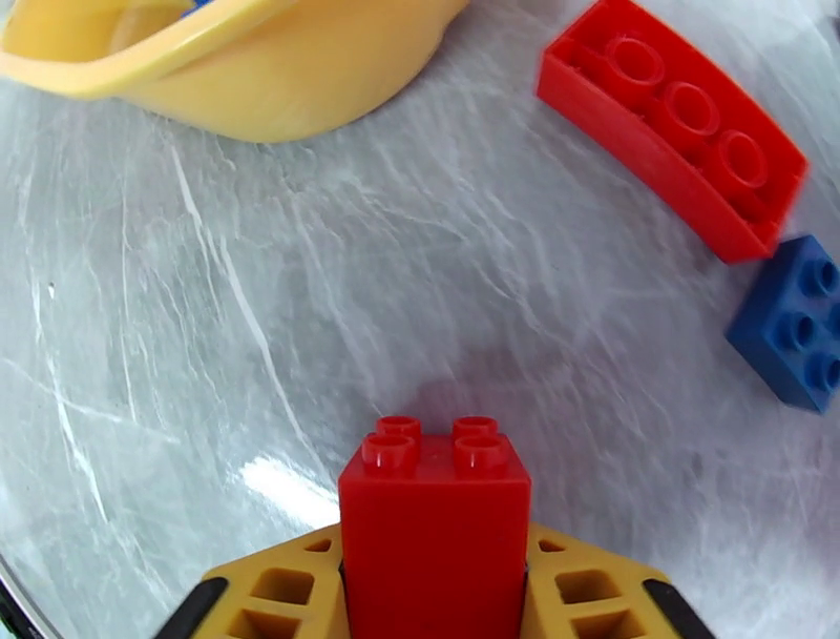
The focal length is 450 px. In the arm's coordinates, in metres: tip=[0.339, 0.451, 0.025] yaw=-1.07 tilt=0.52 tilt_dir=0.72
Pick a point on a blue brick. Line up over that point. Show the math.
Blue brick: pixel (798, 321)
Where the gripper would land: (441, 543)
Error right in the image ≈ 0.082 m
Error up in the image ≈ 0.048 m
Image right, in the arm's axes = (cos(yaw), sin(yaw)) = (cos(-1.07), sin(-1.07)) = (0.480, -0.877)
Image up, in the arm's axes = (-sin(yaw), cos(yaw)) = (0.877, 0.480)
Move = error right × image right + error up × image up = 0.082 × (0.480, -0.877) + 0.048 × (0.877, 0.480) = (0.081, -0.049) m
New position = tip + move = (0.339, 0.451) + (0.081, -0.049) = (0.420, 0.402) m
Distance to move = √(0.081² + (-0.049)²) = 0.095 m
Lined up before moving (within 0.02 m)? 0.095 ≥ 0.02, so no
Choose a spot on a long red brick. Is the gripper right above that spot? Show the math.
Long red brick: pixel (671, 158)
Where the gripper would land: (441, 543)
Error right in the image ≈ 0.049 m
Error up in the image ≈ 0.081 m
Image right, in the arm's axes = (cos(yaw), sin(yaw)) = (cos(-1.07), sin(-1.07)) = (0.480, -0.877)
Image up, in the arm's axes = (-sin(yaw), cos(yaw)) = (0.877, 0.480)
Move = error right × image right + error up × image up = 0.049 × (0.480, -0.877) + 0.081 × (0.877, 0.480) = (0.095, -0.004) m
New position = tip + move = (0.339, 0.451) + (0.095, -0.004) = (0.434, 0.447) m
Distance to move = √(0.095² + (-0.004)²) = 0.095 m
Lined up (within 0.02 m)? 0.095 ≥ 0.02, so no
